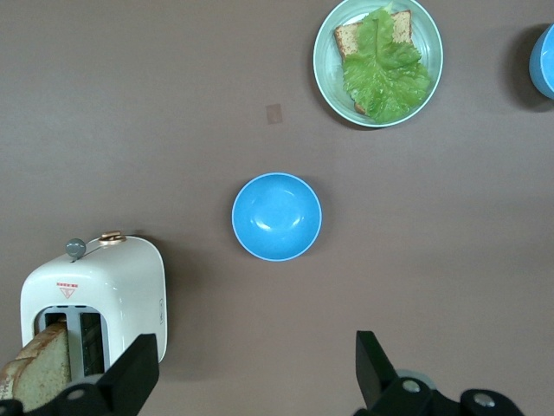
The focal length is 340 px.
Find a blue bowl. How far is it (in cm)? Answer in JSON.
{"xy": [275, 217], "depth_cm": 54.7}
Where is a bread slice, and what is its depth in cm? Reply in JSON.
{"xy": [37, 376], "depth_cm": 37.3}
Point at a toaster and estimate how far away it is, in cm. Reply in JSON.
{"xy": [105, 288], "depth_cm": 40.7}
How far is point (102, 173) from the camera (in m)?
0.541
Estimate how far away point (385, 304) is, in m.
0.583
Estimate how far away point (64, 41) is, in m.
0.512
